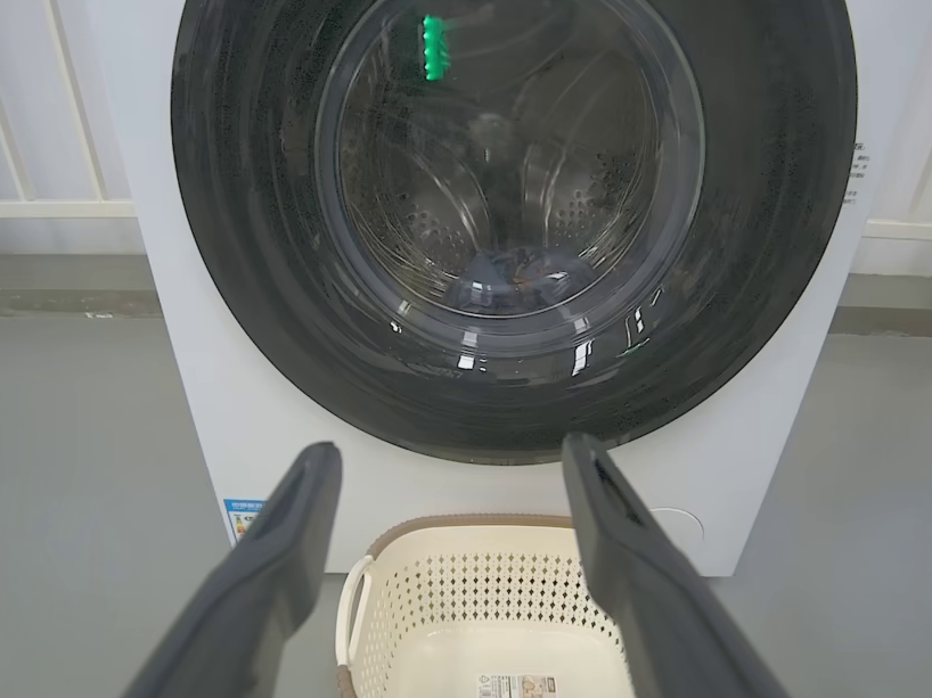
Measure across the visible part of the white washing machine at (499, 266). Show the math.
True span ~ 56.5 cm
Edges: (152, 266), (847, 266)
Apparent span = 847 - 152 = 695 px
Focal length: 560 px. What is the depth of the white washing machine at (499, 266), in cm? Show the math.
Depth = focal length * true span / apparent span = 560 * 56.5 / 695 = 45.5 cm
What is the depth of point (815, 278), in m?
0.451
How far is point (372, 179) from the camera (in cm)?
44.3
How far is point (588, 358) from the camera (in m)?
0.464
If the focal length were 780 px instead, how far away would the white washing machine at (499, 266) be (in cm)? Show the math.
Depth = focal length * true span / apparent span = 780 * 56.5 / 695 = 63.4 cm
